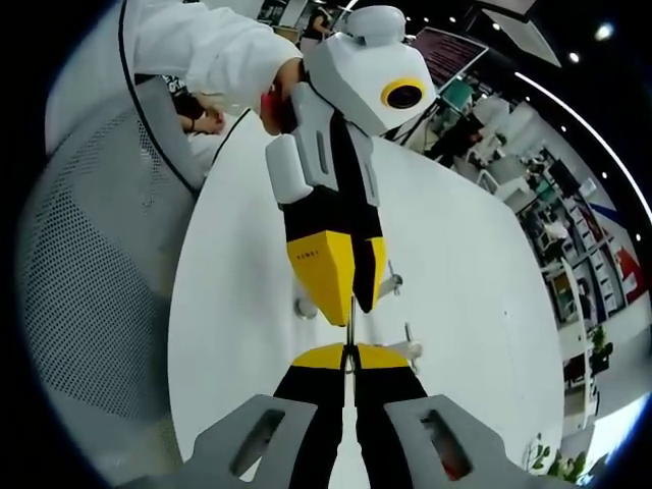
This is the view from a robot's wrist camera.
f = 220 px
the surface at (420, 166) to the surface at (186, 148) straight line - 52.6 centimeters
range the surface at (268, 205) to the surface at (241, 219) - 4.2 centimeters
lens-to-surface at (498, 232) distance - 56.6 centimeters
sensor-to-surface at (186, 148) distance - 20.2 centimeters
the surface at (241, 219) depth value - 23.9 centimeters
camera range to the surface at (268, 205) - 26.5 centimeters
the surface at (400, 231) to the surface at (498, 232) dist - 46.9 centimeters
